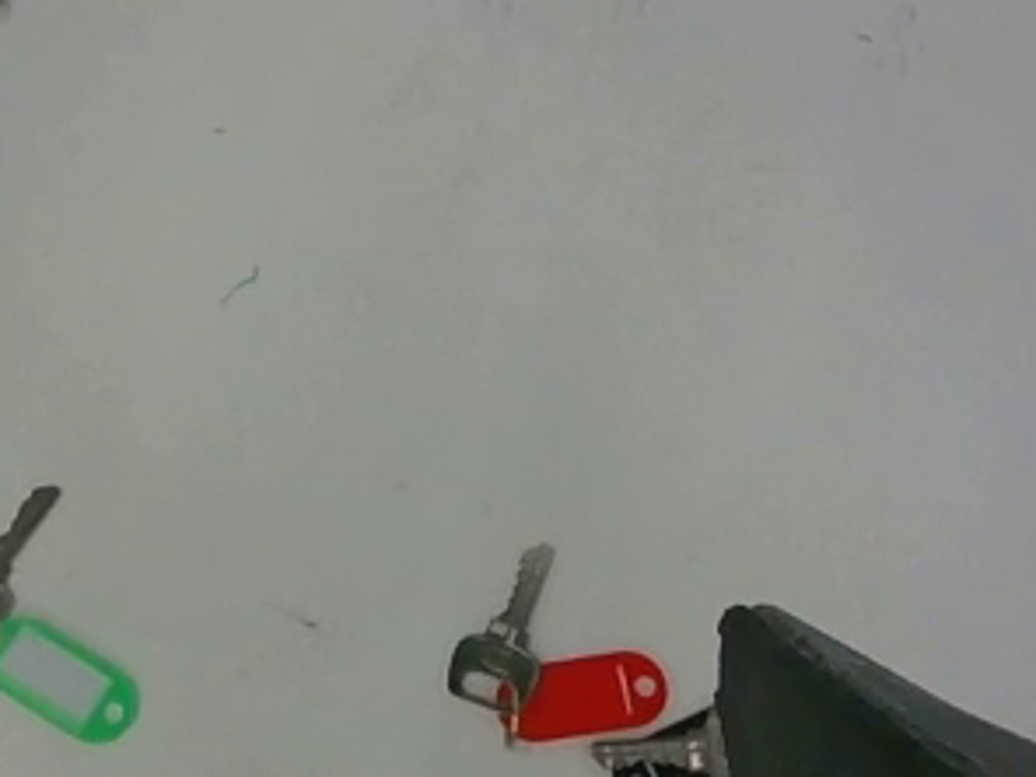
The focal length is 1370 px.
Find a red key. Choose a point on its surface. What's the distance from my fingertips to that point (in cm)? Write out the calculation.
Where the fingertips would meet: at (329, 631), depth ≈ 14.9 cm
Red key: at (607, 691), depth ≈ 38.5 cm
Forward = object depth - fingertip depth = 38.5 - 14.9 = 23.6 cm
Right of the fingertips ≈ 7.5 cm
Down from the fingertips ≈ 4.3 cm
Straight-line distance = sqrt(forward^2 + right^2 + down^2) = sqrt(23.6^2 + 7.5^2 + 4.3^2) = 25.1 cm
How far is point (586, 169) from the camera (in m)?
0.448
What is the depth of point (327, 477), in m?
0.409
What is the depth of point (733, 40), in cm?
46.6
